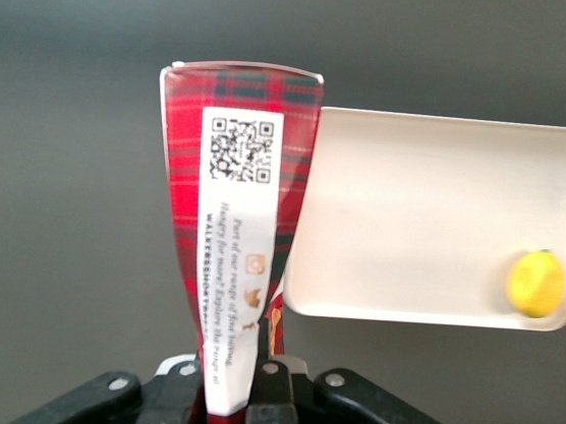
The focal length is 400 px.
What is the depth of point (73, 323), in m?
0.505
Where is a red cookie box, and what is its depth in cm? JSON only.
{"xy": [236, 223], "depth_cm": 9.7}
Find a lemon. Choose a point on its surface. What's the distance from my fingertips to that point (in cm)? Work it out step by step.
Where the fingertips would meet: at (235, 334), depth ≈ 16.3 cm
Lemon: at (538, 284), depth ≈ 47.5 cm
Ahead = object depth - fingertip depth = 47.5 - 16.3 = 31.2 cm
Right of the fingertips ≈ 34.3 cm
Down from the fingertips ≈ 4.0 cm
Straight-line distance = √(ahead² + right² + down²) = √(31.2² + 34.3² + 4.0²) = 46.5 cm
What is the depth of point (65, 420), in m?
0.093
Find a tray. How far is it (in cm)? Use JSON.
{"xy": [425, 214], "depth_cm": 50.8}
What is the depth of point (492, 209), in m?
0.508
